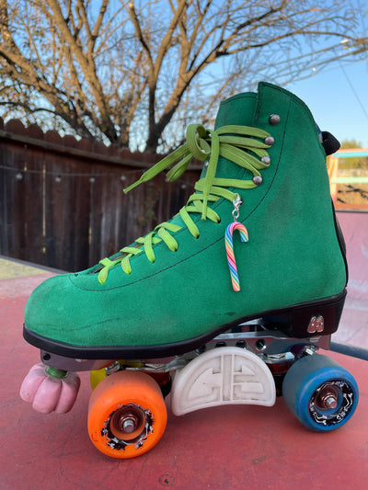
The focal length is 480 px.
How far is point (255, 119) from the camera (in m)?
0.394
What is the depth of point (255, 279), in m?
0.384
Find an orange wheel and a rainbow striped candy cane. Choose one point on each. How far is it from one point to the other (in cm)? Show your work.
Orange wheel: at (126, 415), depth ≈ 35.4 cm
Rainbow striped candy cane: at (231, 250), depth ≈ 37.2 cm
Gap in the image plane ≈ 14.5 cm
Depth gap = 37.2 − 35.4 = 1.8 cm
Distance = √(gap in the image plane² + depth gap²) = √(14.5² + 1.8²) = 14.6 cm
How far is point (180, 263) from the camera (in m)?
0.374
